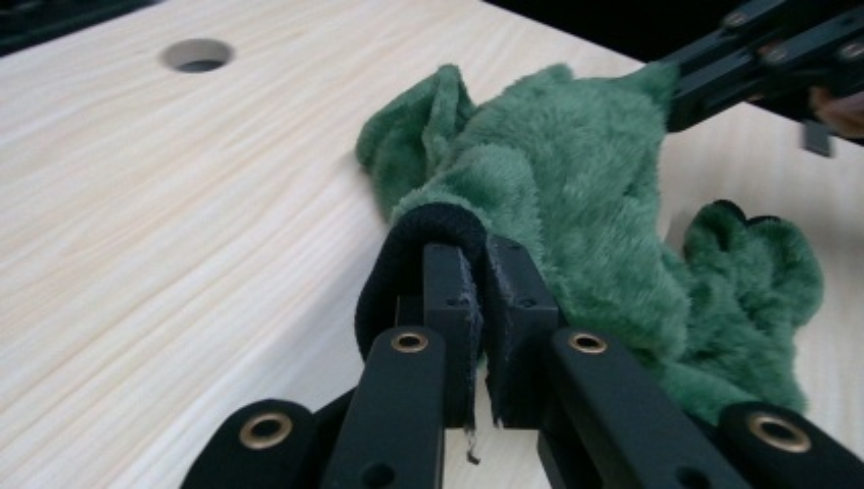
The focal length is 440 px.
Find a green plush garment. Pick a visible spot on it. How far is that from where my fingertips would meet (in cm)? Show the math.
Where the fingertips would meet: at (469, 274), depth ≈ 11.4 cm
Green plush garment: at (538, 157), depth ≈ 14.7 cm
Forward = object depth − fingertip depth = 14.7 − 11.4 = 3.3 cm
Right of the fingertips ≈ 2.6 cm
Down from the fingertips ≈ -3.6 cm
Total distance = √(forward² + right² + down²) = √(3.3² + 2.6² + (-3.6)²) = 5.5 cm
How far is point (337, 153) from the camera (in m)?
0.278
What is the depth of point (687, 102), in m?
0.190
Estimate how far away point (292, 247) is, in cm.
22.9
